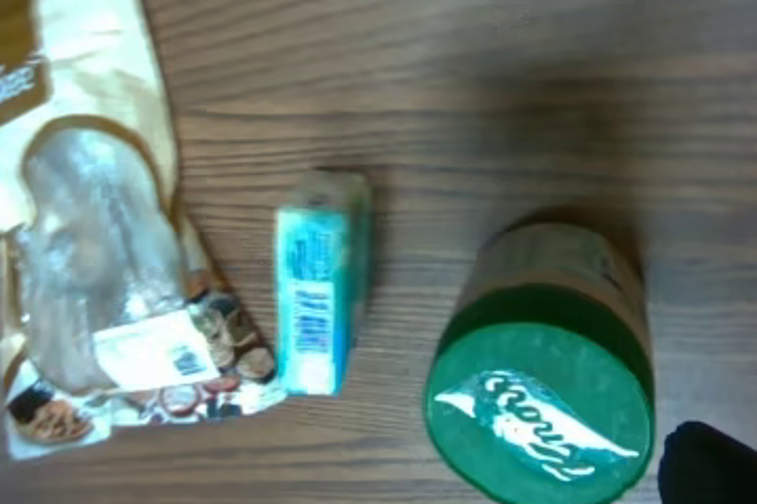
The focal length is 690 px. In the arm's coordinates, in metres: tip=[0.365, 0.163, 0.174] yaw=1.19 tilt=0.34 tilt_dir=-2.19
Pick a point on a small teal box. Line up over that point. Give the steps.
Small teal box: at (325, 209)
Going straight down, the gripper lands at: (495, 139)
Gap right in the image ≈ -0.051 m
Gap up in the image ≈ -0.020 m
Image right, in the arm's axes = (cos(yaw), sin(yaw)) = (cos(1.19), sin(1.19)) = (0.372, 0.928)
Image up, in the arm's axes = (-sin(yaw), cos(yaw)) = (-0.928, 0.372)
Move = gap right × image right + gap up × image up = -0.051 × (0.372, 0.928) + (-0.020) × (-0.928, 0.372) = (0.000, -0.055) m
New position = tip + move = (0.365, 0.163) + (0.000, -0.055) = (0.365, 0.108) m
Distance to move = √(0.000² + (-0.055)²) = 0.055 m
Already lined up (within 0.02 m)? 0.055 ≥ 0.02, so no
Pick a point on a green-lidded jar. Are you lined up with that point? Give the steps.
Green-lidded jar: at (540, 386)
Going straight down, the gripper lands at: (495, 139)
Gap right in the image ≈ 0.027 m
Gap up in the image ≈ -0.045 m
Image right, in the arm's axes = (cos(yaw), sin(yaw)) = (cos(1.19), sin(1.19)) = (0.372, 0.928)
Image up, in the arm's axes = (-sin(yaw), cos(yaw)) = (-0.928, 0.372)
Move = gap right × image right + gap up × image up = 0.027 × (0.372, 0.928) + (-0.045) × (-0.928, 0.372) = (0.052, 0.008) m
New position = tip + move = (0.365, 0.163) + (0.052, 0.008) = (0.417, 0.171) m
Distance to move = √(0.052² + 0.008²) = 0.053 m
Lined up (within 0.02 m)? 0.053 ≥ 0.02, so no
